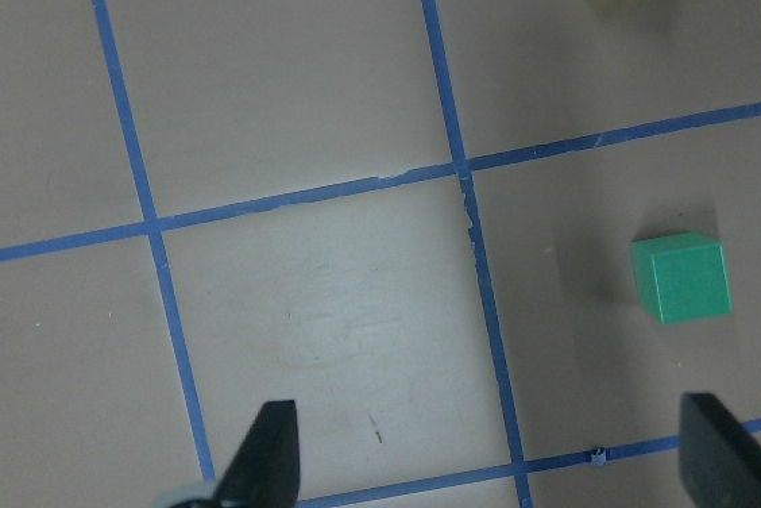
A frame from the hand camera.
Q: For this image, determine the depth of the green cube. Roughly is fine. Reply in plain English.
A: Estimated at 17 in.
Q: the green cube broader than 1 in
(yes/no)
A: yes
